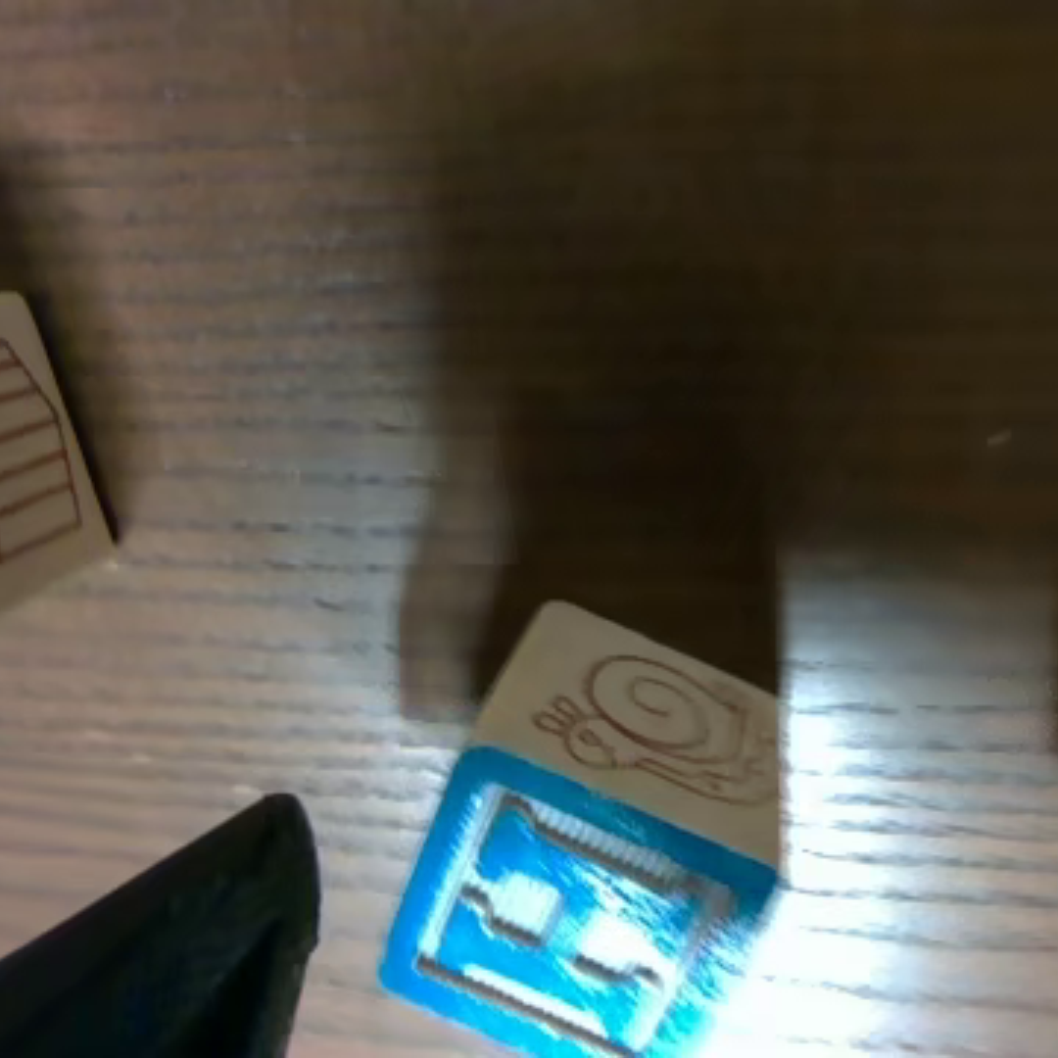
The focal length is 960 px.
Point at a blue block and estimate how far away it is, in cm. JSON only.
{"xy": [574, 930], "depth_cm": 8.3}
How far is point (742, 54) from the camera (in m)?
0.09
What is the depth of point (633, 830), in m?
0.08
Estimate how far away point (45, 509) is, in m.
0.10
